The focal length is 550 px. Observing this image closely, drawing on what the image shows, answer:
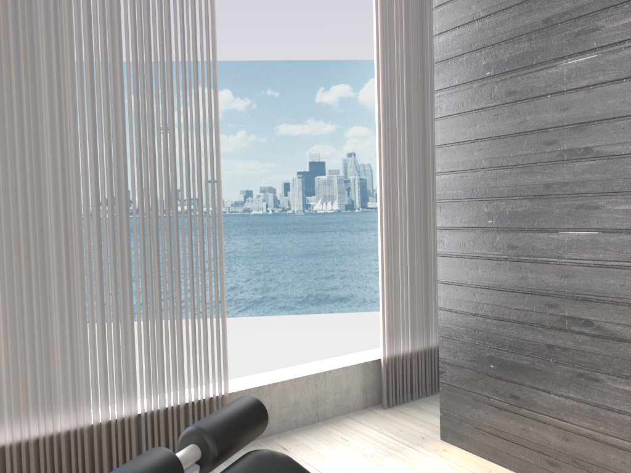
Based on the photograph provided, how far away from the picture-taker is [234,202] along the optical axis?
3140cm

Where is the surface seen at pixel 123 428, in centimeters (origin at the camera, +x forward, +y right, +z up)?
(226, -79, -80)

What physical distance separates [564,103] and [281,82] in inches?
1205

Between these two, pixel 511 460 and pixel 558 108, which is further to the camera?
pixel 511 460

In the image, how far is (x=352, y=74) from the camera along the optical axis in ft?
104

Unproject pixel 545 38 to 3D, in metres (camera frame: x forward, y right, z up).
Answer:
(2.06, 0.87, 0.75)

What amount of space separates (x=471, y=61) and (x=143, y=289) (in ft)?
5.55

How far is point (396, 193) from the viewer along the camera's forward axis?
9.94 ft

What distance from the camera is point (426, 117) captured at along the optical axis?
3139mm

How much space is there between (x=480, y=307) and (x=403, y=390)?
951 mm

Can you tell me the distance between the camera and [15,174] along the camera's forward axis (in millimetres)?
1985

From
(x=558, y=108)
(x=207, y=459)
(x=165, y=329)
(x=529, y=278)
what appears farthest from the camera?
(x=165, y=329)

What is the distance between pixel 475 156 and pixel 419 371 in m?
1.39

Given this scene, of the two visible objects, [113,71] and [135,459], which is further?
[113,71]

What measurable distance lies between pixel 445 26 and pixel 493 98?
1.47 feet

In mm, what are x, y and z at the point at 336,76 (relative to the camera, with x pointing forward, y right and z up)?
(31530, 1227, 9226)

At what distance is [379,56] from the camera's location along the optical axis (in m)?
2.99

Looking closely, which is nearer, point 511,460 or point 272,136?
point 511,460

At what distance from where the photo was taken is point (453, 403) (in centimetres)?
253

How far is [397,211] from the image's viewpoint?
303 cm

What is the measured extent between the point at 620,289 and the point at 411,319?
1.38 meters

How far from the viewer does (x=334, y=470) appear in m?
2.32

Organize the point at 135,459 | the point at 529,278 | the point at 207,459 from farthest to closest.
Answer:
the point at 529,278 → the point at 207,459 → the point at 135,459
